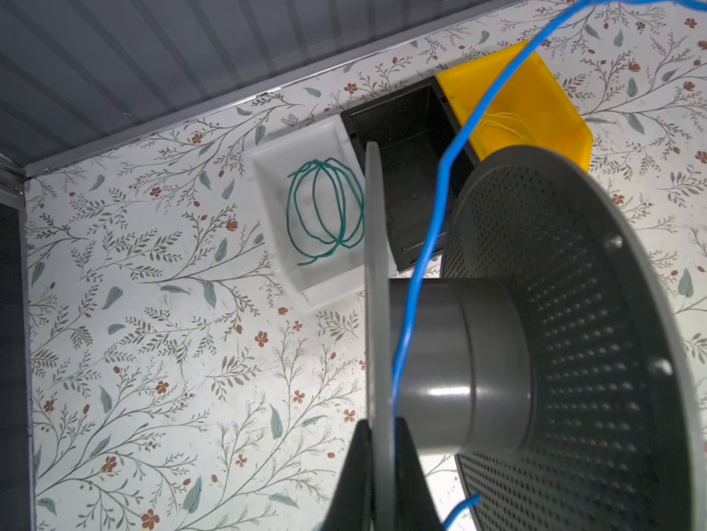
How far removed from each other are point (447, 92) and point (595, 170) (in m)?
0.225

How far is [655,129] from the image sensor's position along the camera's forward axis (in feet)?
1.211

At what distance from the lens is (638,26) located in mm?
410

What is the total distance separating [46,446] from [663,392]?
1.839ft

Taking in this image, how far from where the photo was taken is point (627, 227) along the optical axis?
7.1 cm

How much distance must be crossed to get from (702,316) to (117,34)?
768mm

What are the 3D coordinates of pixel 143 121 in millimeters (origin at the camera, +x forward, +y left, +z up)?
(508, 333, 216)

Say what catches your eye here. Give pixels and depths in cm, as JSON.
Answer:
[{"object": "yellow bin", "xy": [547, 105], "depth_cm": 33.4}]

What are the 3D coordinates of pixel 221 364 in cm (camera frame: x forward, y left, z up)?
(37.5, 15.8, -11.2)

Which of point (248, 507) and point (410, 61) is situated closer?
point (248, 507)

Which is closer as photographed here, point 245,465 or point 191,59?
point 245,465

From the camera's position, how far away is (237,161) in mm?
443

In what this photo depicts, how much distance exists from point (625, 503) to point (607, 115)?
492 mm

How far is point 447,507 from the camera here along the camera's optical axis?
11.95 inches

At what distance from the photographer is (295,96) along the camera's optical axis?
0.459 m

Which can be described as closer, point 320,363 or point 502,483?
point 502,483

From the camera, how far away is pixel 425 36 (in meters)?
0.459

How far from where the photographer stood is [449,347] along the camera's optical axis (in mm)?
116
